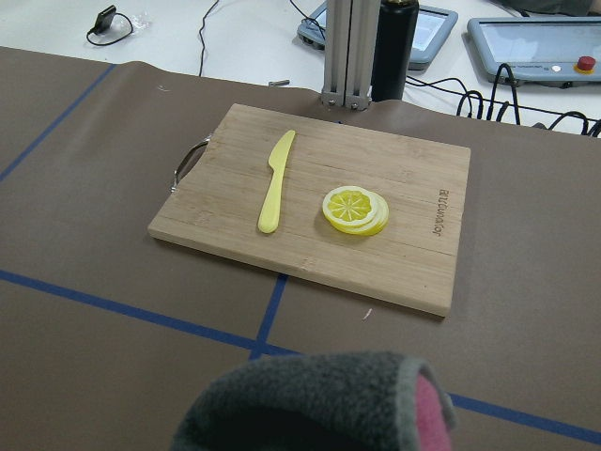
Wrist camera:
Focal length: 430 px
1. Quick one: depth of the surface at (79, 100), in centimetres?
66.1
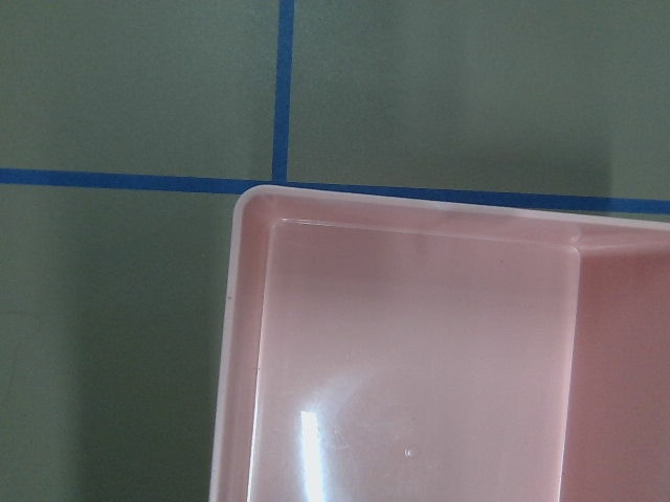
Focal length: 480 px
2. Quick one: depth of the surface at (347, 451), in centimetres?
33.5
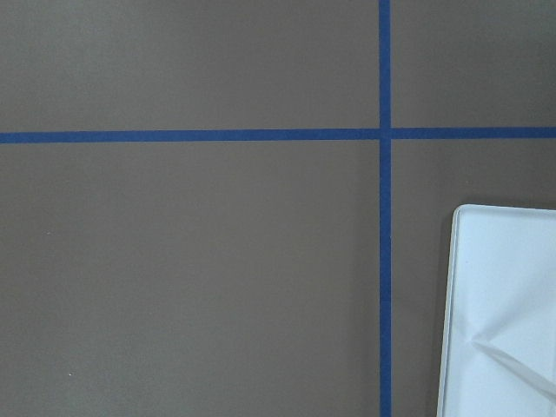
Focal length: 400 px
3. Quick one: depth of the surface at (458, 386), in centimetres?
35.5
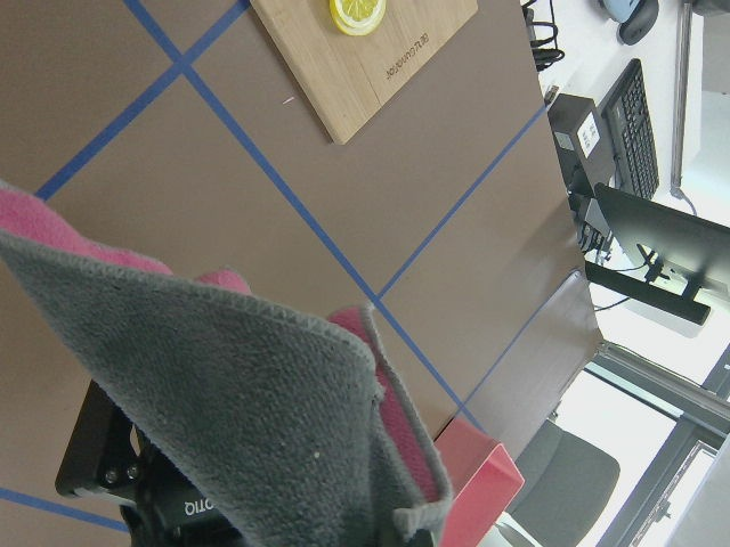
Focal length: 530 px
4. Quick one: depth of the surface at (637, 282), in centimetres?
109.1
